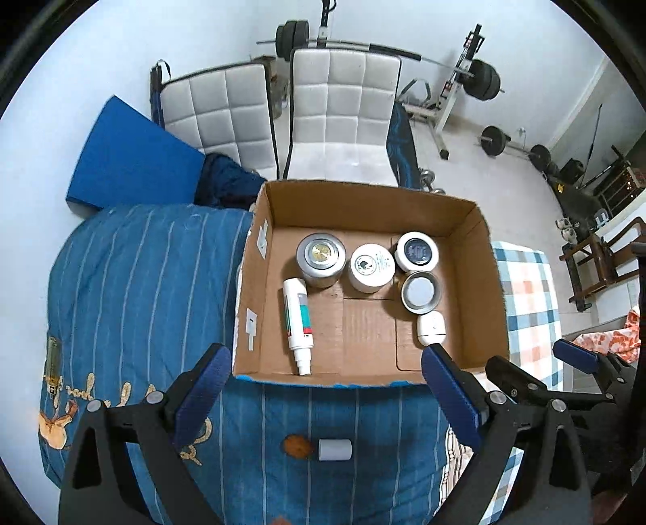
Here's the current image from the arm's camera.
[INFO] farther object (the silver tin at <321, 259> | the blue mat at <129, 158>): the blue mat
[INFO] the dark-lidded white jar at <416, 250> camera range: 37 cm
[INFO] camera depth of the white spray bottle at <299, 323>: 32 cm
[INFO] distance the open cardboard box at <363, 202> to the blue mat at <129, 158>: 60 cm
